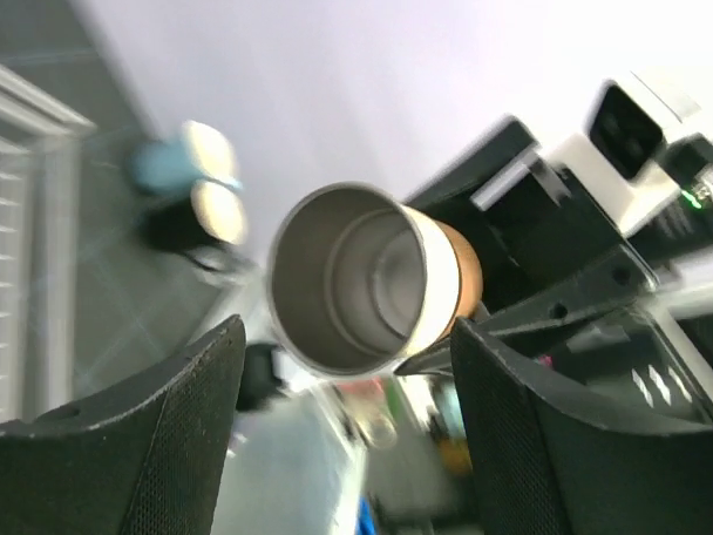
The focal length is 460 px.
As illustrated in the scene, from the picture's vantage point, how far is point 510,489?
9.3 cm

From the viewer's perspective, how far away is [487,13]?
64.1cm

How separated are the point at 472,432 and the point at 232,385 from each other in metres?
0.068

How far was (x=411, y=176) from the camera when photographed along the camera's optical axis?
2.548 ft

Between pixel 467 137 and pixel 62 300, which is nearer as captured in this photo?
pixel 62 300

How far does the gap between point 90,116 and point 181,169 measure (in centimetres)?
12.5

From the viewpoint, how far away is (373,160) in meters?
0.771

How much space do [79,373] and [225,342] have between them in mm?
453

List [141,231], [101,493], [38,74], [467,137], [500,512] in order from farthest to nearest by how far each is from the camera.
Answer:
[467,137]
[141,231]
[38,74]
[500,512]
[101,493]

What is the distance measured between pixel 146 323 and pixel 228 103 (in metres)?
0.386

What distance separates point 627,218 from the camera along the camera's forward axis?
0.238m

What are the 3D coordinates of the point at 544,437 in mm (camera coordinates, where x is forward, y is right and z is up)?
(77, 31, -28)

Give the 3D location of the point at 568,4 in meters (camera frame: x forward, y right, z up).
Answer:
(0.622, 0.290, 0.361)

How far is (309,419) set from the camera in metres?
0.927

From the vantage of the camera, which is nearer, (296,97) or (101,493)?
(101,493)

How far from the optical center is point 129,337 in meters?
0.558

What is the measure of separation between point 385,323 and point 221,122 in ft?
2.134

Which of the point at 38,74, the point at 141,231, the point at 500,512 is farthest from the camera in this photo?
the point at 141,231

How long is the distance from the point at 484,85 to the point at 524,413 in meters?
0.694

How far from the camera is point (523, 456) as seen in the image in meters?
0.086

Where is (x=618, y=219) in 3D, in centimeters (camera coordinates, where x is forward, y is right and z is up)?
(23.5, 13.5, 2.4)

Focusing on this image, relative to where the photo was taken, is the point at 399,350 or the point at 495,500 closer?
the point at 495,500

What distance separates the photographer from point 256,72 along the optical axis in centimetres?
72.6
